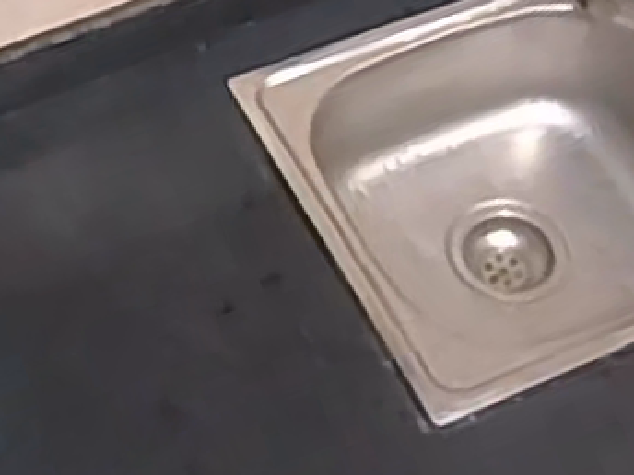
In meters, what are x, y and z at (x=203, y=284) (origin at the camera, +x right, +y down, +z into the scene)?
(-0.087, 0.036, 0.968)

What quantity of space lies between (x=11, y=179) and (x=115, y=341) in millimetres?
166

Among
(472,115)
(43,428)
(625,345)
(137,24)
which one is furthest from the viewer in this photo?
(472,115)

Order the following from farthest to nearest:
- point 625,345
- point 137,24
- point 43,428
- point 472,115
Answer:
point 472,115 > point 137,24 > point 625,345 > point 43,428

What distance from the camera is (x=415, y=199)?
1208mm

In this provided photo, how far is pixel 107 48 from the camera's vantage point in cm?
105.5

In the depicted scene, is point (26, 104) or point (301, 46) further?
point (301, 46)

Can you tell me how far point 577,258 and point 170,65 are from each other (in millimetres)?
435

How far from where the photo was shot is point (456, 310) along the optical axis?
1.182 metres

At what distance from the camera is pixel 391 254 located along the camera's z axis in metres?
1.184

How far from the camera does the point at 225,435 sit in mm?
901

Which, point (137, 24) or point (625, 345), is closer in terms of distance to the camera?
point (625, 345)

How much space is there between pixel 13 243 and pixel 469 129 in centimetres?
50.2

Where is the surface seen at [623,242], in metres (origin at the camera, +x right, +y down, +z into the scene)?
(0.294, 0.004, 1.222)

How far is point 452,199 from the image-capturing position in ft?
3.990

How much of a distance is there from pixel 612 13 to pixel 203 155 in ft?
1.343

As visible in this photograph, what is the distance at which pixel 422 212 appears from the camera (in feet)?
3.946

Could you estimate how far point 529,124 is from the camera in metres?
1.252

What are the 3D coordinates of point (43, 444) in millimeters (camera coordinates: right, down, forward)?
(-189, 143, 870)

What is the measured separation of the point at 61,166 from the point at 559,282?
19.31 inches

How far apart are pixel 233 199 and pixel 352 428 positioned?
0.224 meters

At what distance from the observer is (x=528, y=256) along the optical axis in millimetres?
1208

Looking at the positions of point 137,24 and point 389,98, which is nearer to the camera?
point 137,24
